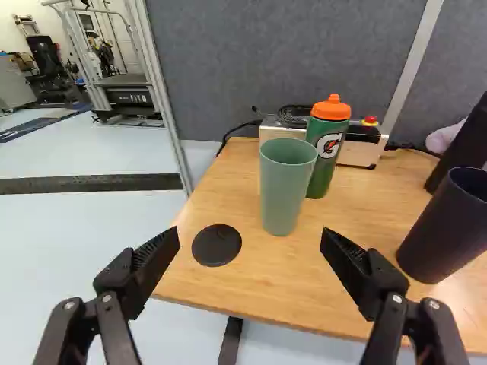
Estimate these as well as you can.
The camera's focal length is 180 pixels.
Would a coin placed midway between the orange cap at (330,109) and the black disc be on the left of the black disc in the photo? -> no
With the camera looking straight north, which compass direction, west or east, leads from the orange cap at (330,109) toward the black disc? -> west
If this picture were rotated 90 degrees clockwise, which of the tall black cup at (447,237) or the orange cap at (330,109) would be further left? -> the tall black cup
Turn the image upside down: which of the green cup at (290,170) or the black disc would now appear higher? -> the black disc
